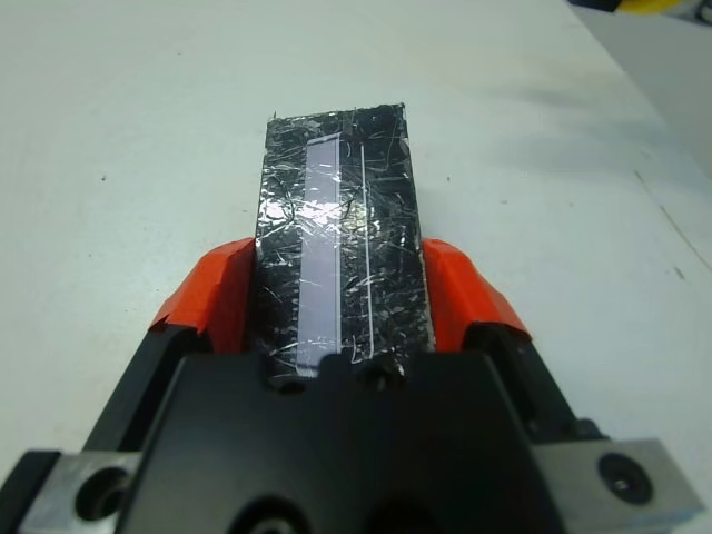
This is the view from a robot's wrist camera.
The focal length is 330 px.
Operator: Any idea how far the surface at (98, 375) is from the surface at (664, 431)? A rough figure will do.
Robot: Approximately 208 mm.
Operator: Please give distance of the surface at (638, 352) from the surface at (616, 412). A rough figure will do.
Robot: Close to 31 mm.
Operator: What's the range from the camera to the surface at (603, 333)? A rough figure will do.
Robot: Around 130 mm.
Operator: Tell me how far into the scene the surface at (98, 375) sits, measured from the camera. A rough figure will do.
Robot: The depth is 133 mm.
Operator: Given 90 mm, is the surface at (638, 352) nearer the camera than that?
Robot: No
Operator: I'd like the distance from the camera to the surface at (571, 247). A rough figure will do.
Robot: It's 157 mm away.
